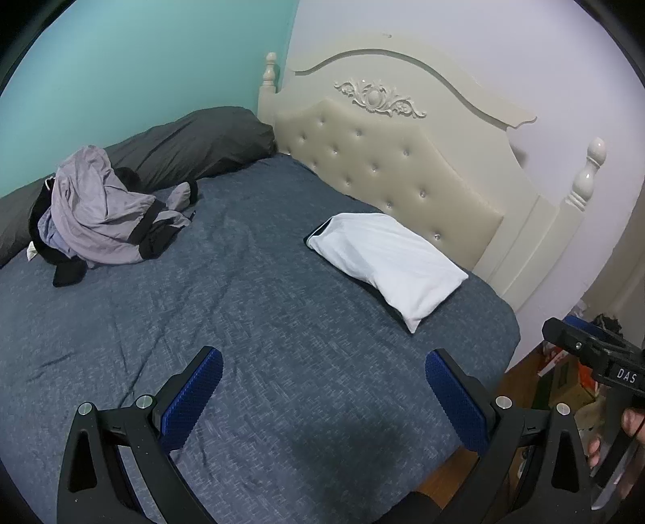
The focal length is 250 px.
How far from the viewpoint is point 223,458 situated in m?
0.286

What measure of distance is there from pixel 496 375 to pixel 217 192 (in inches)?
41.65

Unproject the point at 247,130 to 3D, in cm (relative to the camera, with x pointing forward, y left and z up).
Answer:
(94.4, 34.7, 65.6)

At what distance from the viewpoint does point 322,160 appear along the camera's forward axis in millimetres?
1000

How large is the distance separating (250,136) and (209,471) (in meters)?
1.171

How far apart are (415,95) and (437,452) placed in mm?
940

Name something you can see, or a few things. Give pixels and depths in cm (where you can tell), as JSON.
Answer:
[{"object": "long dark grey bolster pillow", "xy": [193, 145], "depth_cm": 79.1}, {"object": "white rectangular pillow", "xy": [386, 258], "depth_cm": 56.9}, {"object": "carved crest", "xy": [374, 98], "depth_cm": 71.6}, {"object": "turquoise wall", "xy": [141, 60]}, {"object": "dark blue speckled bed cover", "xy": [250, 322], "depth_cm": 47.6}]

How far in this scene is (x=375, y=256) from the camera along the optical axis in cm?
58.1

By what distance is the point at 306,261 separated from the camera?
2.097 feet

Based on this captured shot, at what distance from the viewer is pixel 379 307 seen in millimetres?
548

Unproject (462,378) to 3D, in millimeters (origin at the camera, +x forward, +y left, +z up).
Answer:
(85, -57, -42)

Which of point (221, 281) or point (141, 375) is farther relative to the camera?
point (221, 281)

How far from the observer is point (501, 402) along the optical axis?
0.215 ft

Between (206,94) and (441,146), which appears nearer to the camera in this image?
(441,146)

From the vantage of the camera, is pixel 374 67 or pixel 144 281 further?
pixel 374 67

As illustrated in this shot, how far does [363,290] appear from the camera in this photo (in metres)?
0.581

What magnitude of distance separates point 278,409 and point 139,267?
1.673ft

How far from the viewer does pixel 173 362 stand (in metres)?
0.370
